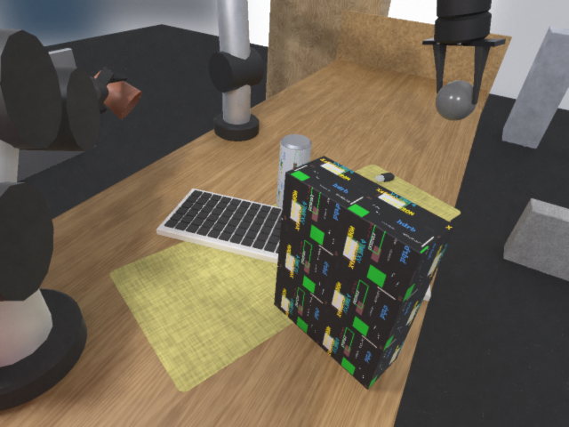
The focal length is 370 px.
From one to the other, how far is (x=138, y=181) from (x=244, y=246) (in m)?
0.29

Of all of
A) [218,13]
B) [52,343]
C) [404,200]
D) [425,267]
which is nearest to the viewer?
[425,267]

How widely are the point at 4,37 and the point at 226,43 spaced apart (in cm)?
54.3

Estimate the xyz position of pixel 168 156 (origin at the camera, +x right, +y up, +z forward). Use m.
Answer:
(-0.256, 0.126, 0.826)

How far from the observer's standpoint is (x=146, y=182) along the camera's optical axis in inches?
28.97

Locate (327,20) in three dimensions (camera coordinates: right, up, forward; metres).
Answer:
(0.189, 0.846, 1.639)

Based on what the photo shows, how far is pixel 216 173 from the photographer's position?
2.573 ft

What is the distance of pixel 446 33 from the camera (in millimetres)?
492

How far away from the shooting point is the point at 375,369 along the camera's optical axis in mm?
403

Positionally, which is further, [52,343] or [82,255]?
[82,255]

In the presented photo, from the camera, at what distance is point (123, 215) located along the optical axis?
64.9 centimetres

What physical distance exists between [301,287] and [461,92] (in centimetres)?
35.1

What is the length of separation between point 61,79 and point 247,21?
0.47 meters

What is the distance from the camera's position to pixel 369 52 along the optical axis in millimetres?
1521

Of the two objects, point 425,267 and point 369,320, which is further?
point 369,320

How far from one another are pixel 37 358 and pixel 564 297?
2.13 metres

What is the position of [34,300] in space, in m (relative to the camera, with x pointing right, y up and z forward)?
(-0.259, -0.090, 0.388)

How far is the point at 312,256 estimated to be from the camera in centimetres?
41.1

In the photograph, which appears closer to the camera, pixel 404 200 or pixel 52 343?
pixel 404 200

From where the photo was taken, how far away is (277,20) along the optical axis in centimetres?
174.5

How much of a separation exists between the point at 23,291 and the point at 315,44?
1.66 m

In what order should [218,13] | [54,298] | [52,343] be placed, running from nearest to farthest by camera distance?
[52,343]
[54,298]
[218,13]

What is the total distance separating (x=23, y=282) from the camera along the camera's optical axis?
33.8 cm
